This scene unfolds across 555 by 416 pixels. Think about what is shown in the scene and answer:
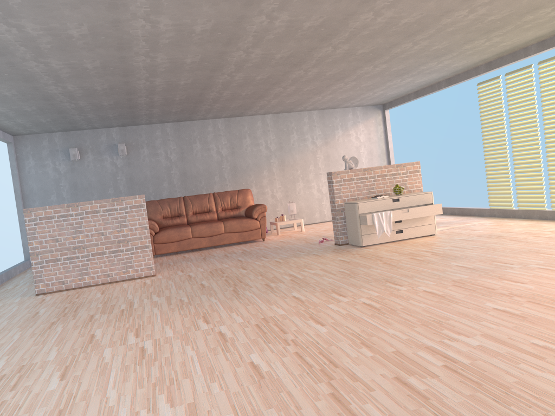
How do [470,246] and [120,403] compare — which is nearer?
[120,403]

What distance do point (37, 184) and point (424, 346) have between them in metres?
8.49

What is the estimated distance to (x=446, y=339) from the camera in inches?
107

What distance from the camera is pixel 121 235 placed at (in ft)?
19.8

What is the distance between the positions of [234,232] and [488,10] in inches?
202

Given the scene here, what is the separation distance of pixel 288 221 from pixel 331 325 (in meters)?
6.04

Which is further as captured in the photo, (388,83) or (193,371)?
(388,83)

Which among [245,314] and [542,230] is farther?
[542,230]

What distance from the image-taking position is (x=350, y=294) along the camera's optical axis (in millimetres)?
3984

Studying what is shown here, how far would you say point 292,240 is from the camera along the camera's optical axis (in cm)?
808

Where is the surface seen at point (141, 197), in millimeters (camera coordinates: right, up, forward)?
(-1729, 127, 6098)

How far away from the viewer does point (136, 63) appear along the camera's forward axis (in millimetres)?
5225

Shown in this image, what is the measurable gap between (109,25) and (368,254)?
147 inches

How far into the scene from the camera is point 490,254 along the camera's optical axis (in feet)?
16.2

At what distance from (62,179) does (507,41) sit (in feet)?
25.9

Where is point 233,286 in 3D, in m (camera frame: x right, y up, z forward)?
(-0.45, -0.80, 4.93)

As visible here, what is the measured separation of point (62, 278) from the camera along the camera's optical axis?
587 cm

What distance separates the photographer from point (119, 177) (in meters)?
9.50

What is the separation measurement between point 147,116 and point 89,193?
2012mm

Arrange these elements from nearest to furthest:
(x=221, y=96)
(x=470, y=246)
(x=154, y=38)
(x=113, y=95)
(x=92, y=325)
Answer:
(x=92, y=325), (x=154, y=38), (x=470, y=246), (x=113, y=95), (x=221, y=96)

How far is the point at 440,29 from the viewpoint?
17.6 ft

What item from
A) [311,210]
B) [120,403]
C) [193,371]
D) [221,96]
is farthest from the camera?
[311,210]

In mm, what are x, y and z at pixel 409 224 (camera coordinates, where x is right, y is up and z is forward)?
(1810, -227, 6592)
